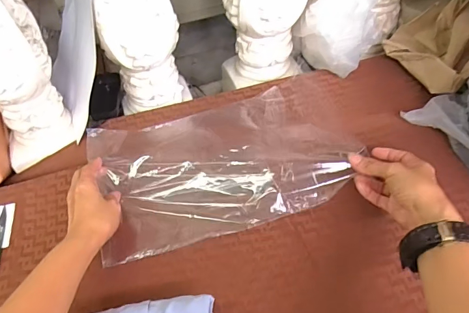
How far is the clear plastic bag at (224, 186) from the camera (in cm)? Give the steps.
Edges: (120, 204), (364, 148)
True size ≈ 36.6 cm
Size in pixels = √((364 - 120)² + (204 - 148)²) = 250 px
Focal length ≈ 380 px
Depth = focal length · true size / size in pixels = 380 · 36.6 / 250 = 55.6 cm
